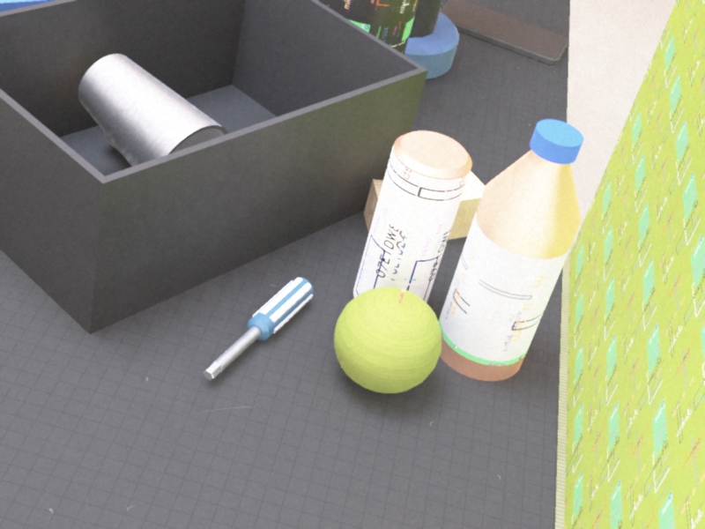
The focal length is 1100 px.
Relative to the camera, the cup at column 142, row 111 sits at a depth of 74.6 centimetres.
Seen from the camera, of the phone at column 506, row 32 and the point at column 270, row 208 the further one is the phone at column 506, row 32.
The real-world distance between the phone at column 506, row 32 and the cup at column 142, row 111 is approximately 56.0 centimetres.
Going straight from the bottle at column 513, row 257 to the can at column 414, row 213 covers 7.2 centimetres.
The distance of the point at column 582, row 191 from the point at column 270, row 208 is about 192.9 centimetres.
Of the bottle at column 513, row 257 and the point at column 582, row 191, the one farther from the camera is the point at column 582, row 191.
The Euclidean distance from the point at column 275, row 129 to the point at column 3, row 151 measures 17.5 centimetres.
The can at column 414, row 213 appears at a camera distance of 72.0 centimetres.
